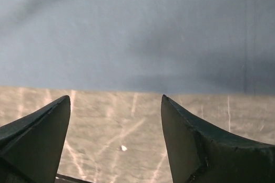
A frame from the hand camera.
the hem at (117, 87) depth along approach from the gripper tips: 0.051 meters
